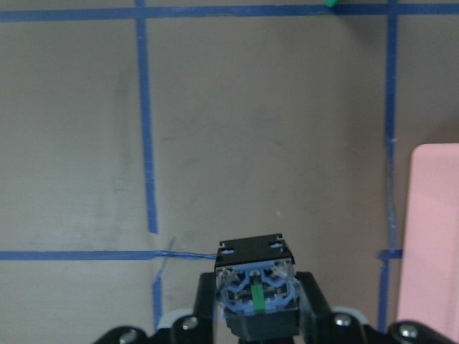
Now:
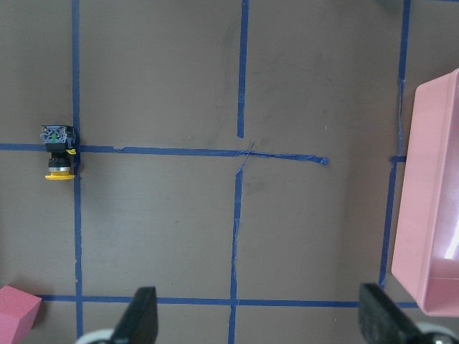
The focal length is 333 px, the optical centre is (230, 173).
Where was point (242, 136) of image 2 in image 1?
[155, 231]
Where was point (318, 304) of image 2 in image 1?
out of view
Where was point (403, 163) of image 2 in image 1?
[398, 260]
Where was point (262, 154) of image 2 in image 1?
[186, 255]
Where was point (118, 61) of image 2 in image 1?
out of view
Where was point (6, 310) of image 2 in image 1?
out of view
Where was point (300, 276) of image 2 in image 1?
out of view
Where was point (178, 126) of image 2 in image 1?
[64, 220]
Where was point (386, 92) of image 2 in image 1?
[367, 157]
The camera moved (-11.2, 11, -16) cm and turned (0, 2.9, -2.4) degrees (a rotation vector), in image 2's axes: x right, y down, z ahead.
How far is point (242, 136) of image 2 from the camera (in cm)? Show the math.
Match in image 1: (155, 231)
Lens distortion: small
With the camera's turn undone = (155, 231) rotated by (0, -2.9, 2.4) degrees = (135, 228)
Shift in x = 135 - 242 = -107 px
Pixels from centre = 135 - 230 = -95 px
Depth = (focal length * move right - pixels from centre * move ahead) / shift = (333 * (-11.2) - (-95) * (-16)) / (-107) = (-3729.6 - 1520) / (-107) = -5249.6 / (-107) = 49.1 cm
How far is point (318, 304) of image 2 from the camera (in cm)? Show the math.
Match in image 1: out of view, so can't triangulate
Depth by eye: about 52.9 cm
